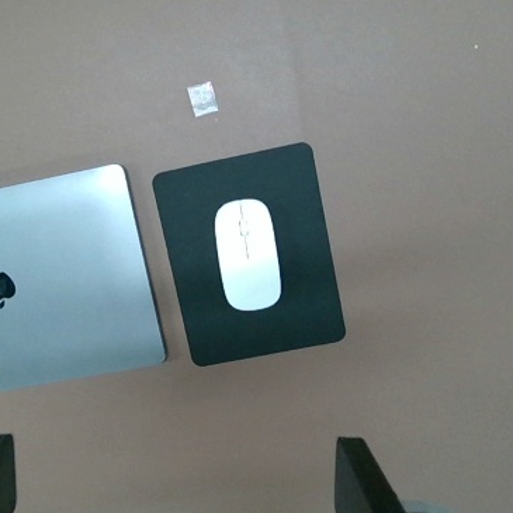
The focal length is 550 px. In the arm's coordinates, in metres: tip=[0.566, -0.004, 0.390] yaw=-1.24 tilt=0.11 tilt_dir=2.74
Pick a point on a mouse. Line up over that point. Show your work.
Mouse: at (249, 253)
Going straight down, the gripper lands at: (229, 239)
Error right in the image ~ 0.020 m
Error up in the image ~ -0.015 m
Image right, in the arm's axes = (cos(yaw), sin(yaw)) = (cos(-1.24), sin(-1.24)) = (0.325, -0.946)
Image up, in the arm's axes = (-sin(yaw), cos(yaw)) = (0.946, 0.325)
Move = error right * image right + error up * image up = 0.020 * (0.325, -0.946) + (-0.015) * (0.946, 0.325) = (-0.008, -0.024) m
New position = tip + move = (0.566, -0.004) + (-0.008, -0.024) = (0.558, -0.028) m
Length of the move = sqrt((-0.008)**2 + (-0.024)**2) = 0.025 m
Already lined up (within 0.02 m)? 0.025 >= 0.02, so no
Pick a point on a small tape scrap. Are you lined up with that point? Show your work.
Small tape scrap: at (203, 99)
Going straight down, the gripper lands at: (229, 239)
Error right in the image ~ -0.025 m
Error up in the image ~ 0.140 m
Image right, in the arm's axes = (cos(yaw), sin(yaw)) = (cos(-1.24), sin(-1.24)) = (0.325, -0.946)
Image up, in the arm's axes = (-sin(yaw), cos(yaw)) = (0.946, 0.325)
Move = error right * image right + error up * image up = -0.025 * (0.325, -0.946) + 0.140 * (0.946, 0.325) = (0.124, 0.069) m
New position = tip + move = (0.566, -0.004) + (0.124, 0.069) = (0.690, 0.065) m
Length of the move = sqrt(0.124**2 + 0.069**2) = 0.142 m
Lined up (within 0.02 m)? 0.142 >= 0.02, so no
